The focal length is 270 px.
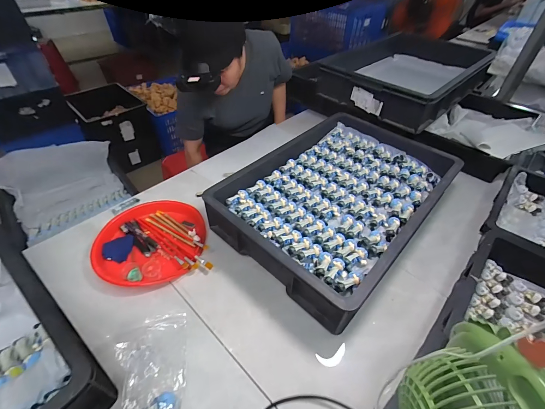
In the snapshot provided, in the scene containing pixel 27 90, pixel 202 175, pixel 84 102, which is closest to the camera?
pixel 202 175

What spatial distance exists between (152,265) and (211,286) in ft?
0.488

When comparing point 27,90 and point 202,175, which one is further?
point 27,90

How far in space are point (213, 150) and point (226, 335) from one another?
3.026ft

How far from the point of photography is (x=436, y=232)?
703mm

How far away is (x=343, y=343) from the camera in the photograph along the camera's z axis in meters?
0.506

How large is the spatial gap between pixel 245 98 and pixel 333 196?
462 mm

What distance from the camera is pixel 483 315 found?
0.533 metres

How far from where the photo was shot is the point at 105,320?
20.55 inches

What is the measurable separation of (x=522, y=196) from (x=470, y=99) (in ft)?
1.968

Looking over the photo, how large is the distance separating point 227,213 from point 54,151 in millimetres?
951

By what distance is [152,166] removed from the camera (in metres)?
2.005

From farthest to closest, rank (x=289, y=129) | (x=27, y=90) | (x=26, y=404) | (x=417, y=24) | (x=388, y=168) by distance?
(x=417, y=24) → (x=27, y=90) → (x=289, y=129) → (x=388, y=168) → (x=26, y=404)

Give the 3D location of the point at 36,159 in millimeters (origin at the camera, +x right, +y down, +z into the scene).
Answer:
(-913, -175, 1063)

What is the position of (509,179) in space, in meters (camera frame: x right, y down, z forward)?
(0.635, -0.067, 0.737)

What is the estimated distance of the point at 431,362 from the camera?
34.5 cm

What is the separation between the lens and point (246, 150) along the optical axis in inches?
36.83

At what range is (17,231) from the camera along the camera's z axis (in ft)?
3.134

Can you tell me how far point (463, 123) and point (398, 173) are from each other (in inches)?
11.67

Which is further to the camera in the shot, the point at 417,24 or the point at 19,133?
the point at 417,24

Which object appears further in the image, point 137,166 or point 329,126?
point 137,166

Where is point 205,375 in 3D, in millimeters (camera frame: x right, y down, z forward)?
(-116, 296, 474)

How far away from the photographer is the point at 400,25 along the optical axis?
1694mm
